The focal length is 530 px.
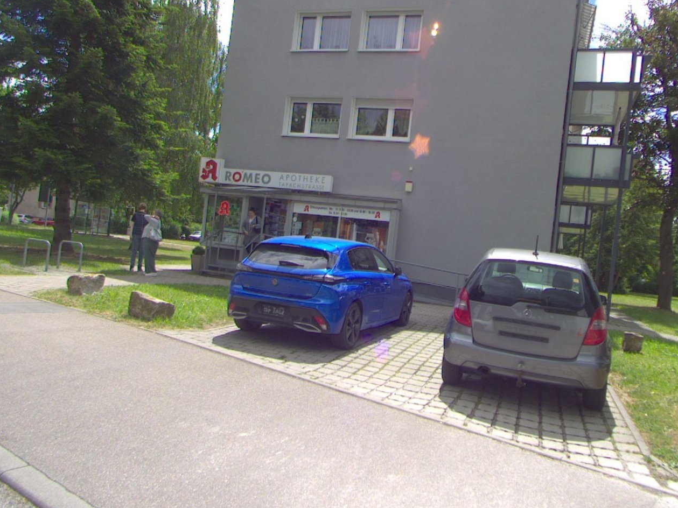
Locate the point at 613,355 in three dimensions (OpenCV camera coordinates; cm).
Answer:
(268, 95, 500)

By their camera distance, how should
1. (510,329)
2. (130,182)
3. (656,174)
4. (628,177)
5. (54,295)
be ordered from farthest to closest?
1. (656,174)
2. (130,182)
3. (628,177)
4. (54,295)
5. (510,329)

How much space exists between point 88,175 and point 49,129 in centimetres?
151

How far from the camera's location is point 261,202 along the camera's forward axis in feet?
61.4

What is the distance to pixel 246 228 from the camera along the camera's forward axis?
56.5 ft

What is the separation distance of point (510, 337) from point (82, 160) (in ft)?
49.4

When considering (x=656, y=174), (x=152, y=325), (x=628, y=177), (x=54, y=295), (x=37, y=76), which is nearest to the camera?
(x=152, y=325)

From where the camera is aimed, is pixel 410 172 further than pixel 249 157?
No

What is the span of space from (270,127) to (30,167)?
7.02m

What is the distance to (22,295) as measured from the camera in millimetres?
9018

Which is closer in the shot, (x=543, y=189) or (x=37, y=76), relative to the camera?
(x=543, y=189)

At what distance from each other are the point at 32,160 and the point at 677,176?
81.0ft

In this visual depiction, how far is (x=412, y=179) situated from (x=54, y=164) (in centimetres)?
1014

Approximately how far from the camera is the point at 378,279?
8131 millimetres

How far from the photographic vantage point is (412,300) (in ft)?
32.8

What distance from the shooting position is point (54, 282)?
11015 mm

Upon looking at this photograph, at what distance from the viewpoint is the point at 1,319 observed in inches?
273

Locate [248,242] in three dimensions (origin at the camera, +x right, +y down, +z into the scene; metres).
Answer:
(-2.87, -0.34, 17.27)

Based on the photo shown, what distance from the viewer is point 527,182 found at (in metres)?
15.1

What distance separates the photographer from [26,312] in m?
7.55

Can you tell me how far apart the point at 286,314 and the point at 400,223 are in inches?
390

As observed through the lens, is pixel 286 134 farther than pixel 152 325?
Yes

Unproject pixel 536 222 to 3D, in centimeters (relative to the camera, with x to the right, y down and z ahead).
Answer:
(570, -87, 1493)
